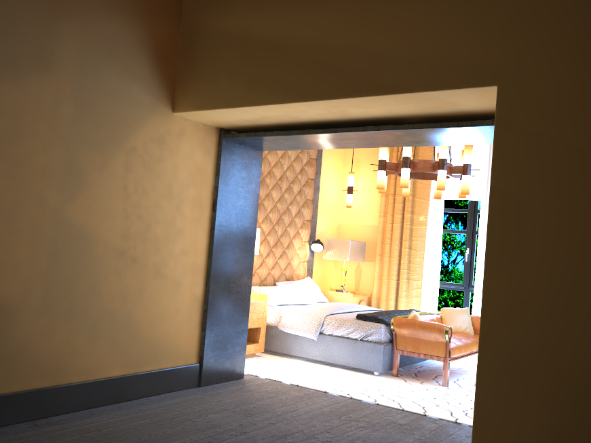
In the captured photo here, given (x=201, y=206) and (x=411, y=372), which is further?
(x=411, y=372)

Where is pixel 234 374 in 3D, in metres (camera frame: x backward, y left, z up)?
(-5.39, 0.55, -1.38)

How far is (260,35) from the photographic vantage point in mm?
4284

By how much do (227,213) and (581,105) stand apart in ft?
9.90

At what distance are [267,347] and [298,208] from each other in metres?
2.14

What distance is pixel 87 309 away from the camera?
4104mm

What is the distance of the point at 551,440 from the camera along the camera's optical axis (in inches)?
118

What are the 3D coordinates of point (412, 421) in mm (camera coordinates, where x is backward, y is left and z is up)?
(-4513, -884, -1509)

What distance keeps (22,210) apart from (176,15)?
197 cm

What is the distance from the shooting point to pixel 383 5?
3757 mm

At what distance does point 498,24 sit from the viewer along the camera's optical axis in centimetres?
335

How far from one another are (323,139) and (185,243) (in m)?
1.39

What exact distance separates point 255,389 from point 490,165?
184 inches

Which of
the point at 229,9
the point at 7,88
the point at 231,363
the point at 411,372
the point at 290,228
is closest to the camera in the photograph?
the point at 7,88

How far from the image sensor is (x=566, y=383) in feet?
9.82

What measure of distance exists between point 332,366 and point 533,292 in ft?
11.8

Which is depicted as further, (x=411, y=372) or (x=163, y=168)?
(x=411, y=372)

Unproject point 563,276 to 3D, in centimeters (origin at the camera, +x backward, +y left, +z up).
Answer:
(-305, -136, -28)

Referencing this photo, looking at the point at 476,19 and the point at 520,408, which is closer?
the point at 520,408

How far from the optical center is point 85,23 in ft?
13.2

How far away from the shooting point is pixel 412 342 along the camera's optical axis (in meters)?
6.07

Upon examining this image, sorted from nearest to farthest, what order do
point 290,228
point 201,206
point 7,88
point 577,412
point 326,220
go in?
point 577,412, point 7,88, point 201,206, point 290,228, point 326,220

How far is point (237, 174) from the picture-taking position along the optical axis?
531 cm
